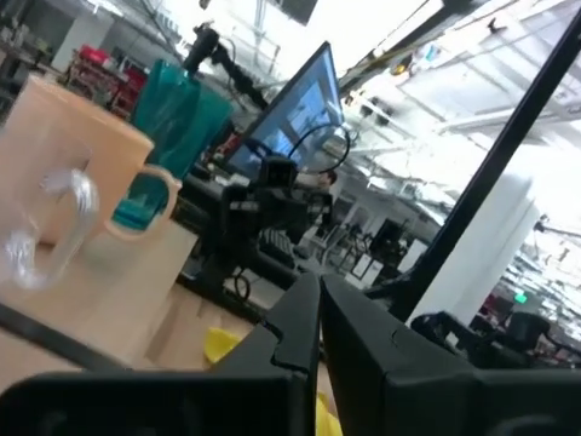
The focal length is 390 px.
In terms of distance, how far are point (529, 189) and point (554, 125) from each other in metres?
0.635

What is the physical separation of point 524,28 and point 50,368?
3.887 meters

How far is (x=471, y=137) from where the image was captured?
184.62 inches

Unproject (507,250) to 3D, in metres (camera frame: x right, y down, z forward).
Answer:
(2.110, 0.312, 3.820)

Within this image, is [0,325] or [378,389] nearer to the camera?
[378,389]

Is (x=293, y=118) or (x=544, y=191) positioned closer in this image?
(x=293, y=118)

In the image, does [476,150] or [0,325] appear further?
[476,150]

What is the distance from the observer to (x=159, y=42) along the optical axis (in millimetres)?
4304

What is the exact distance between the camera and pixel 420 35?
107.02 inches

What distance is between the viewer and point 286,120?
1.180 m

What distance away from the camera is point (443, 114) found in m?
4.658

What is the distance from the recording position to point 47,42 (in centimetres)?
398.8

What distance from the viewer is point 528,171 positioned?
12.729 feet

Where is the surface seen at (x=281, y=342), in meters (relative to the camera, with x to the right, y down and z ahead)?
(-0.002, 0.021, 0.066)

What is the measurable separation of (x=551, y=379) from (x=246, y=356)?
41 millimetres

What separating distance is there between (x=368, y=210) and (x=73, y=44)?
3670 mm

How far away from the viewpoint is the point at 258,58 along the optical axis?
13.997ft

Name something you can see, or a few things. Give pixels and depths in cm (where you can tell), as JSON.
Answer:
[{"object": "mug", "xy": [63, 144], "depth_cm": 22.5}, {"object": "glass cup", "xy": [46, 224]}, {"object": "tumbler", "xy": [178, 115], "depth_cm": 42.6}]
